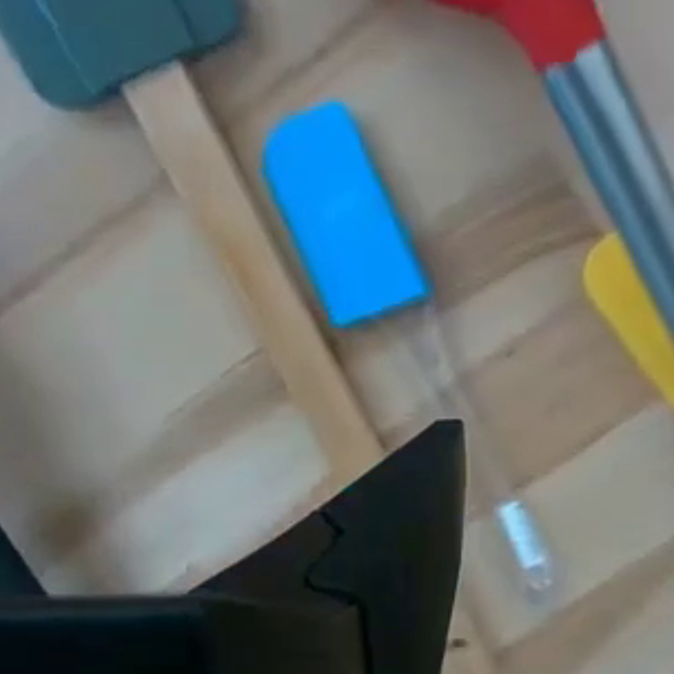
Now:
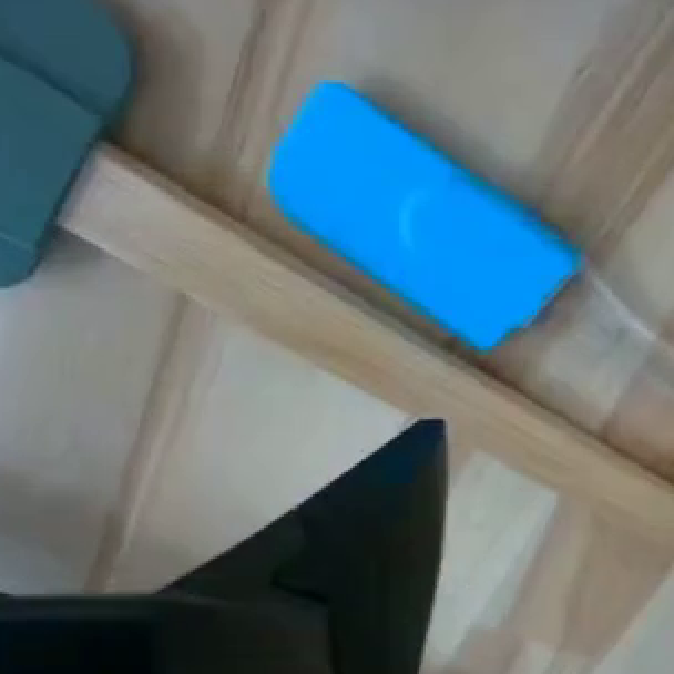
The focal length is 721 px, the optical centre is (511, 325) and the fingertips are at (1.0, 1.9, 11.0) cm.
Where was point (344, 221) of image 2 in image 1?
[299, 188]
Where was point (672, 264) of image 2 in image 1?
[486, 334]
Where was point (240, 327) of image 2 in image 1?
[189, 213]
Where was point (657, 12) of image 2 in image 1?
[544, 176]
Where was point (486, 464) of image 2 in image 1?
[296, 416]
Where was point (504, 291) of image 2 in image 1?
[373, 285]
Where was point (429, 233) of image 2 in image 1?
[346, 224]
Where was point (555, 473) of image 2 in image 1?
[337, 449]
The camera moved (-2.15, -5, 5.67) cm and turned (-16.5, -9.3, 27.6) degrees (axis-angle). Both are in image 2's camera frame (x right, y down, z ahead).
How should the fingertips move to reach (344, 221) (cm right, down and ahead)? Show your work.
Same point in image 1: (299, 188)
Lens distortion: small
Without the rotation = (299, 188) rotated by (16.5, 9.3, -27.6) degrees = (316, 69)
Shift in y = 69 - 221 = -152 px
Pixels from centre = 69 - 325 = -256 px
Depth = (focal length × move down - pixels from centre × move ahead) / shift = (721 × (-5) - (-256) × 5.67) / (-152) = (-3605 - (-1451.52)) / (-152) = -2153.48 / (-152) = 14.2 cm
Right of the camera = (x - centre x) × depth / focal length = (344 - 511) × 14.2 / 721 = -3.3 cm
Down from the camera = (y - centre y) × depth / focal length = (221 - 325) × 14.2 / 721 = -2.0 cm
From the fingertips = (right, down, depth) - fingertips = (-3.3, -2.0, 14.2) - (1.0, 1.9, 11.0) = (-4.3, -3.9, 3.2) cm
Between the fingers? no
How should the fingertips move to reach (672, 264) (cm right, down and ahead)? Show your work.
Same point in image 1: (486, 334)
Lens distortion: small
Without the rotation = (486, 334) rotated by (16.5, 9.3, -27.6) degrees = (557, 111)
Shift in y = 111 - 264 = -153 px
Pixels from centre = 111 - 325 = -214 px
Depth = (focal length × move down - pixels from centre × move ahead) / shift = (721 × (-5) - (-214) × 5.67) / (-153) = (-3605 - (-1213.38)) / (-153) = -2391.62 / (-153) = 15.6 cm
Right of the camera = (x - centre x) × depth / focal length = (672 - 511) × 15.6 / 721 = 3.5 cm
Down from the camera = (y - centre y) × depth / focal length = (264 - 325) × 15.6 / 721 = -1.3 cm
From the fingertips = (right, down, depth) - fingertips = (3.5, -1.3, 15.6) - (1.0, 1.9, 11.0) = (2.5, -3.2, 4.6) cm
Between the fingers? no
